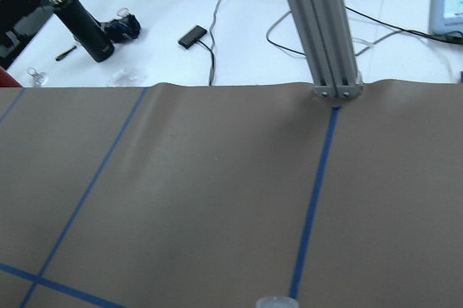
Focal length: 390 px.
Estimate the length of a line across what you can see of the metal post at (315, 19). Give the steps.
Actual size ≈ 6.5 cm
Edge pixels: (295, 24), (344, 13)
Size in pixels = √((344 - 295)² + (24 - 13)²) = 50 px
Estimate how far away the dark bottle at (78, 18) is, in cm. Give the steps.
Actual size ≈ 6.5 cm
Edge pixels: (68, 28), (87, 12)
Size in pixels = √((87 - 68)² + (28 - 12)²) = 25 px
Depth = focal length · actual size / size in pixels = 390 · 6.5 / 25 = 101.4 cm
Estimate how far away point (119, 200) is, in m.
0.696
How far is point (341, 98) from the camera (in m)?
0.639
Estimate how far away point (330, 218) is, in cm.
51.4
